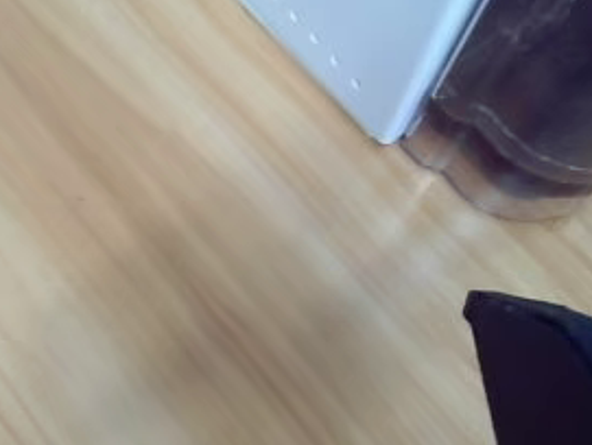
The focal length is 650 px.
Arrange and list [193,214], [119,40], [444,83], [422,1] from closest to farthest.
[422,1] < [444,83] < [193,214] < [119,40]

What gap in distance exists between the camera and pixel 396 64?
230mm

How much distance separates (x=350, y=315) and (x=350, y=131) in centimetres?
7.5

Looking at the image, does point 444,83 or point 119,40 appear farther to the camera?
point 119,40

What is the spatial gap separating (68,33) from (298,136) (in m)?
0.105

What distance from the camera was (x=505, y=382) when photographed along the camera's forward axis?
111mm

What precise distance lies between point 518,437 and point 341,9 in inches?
6.63

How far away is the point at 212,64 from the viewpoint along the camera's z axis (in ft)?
0.913

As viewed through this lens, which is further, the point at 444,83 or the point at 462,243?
the point at 462,243

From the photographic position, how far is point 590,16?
17.7cm

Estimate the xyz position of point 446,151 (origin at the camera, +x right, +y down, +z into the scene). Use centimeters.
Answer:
(5.4, -2.5, 25.6)

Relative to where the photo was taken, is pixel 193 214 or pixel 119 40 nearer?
pixel 193 214

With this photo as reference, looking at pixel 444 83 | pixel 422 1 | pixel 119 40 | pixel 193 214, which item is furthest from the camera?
pixel 119 40

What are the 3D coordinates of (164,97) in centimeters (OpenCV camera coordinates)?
(-5.3, -5.1, 27.1)

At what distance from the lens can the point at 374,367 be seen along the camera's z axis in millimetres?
242

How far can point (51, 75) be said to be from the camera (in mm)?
269

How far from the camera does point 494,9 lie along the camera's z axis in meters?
0.198

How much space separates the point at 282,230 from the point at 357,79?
2.38 inches

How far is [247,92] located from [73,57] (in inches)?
2.89

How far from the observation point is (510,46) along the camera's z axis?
0.202 m

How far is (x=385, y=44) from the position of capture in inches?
8.96

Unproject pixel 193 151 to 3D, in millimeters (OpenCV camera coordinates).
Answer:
(-41, -28, 264)

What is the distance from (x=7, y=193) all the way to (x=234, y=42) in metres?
0.111
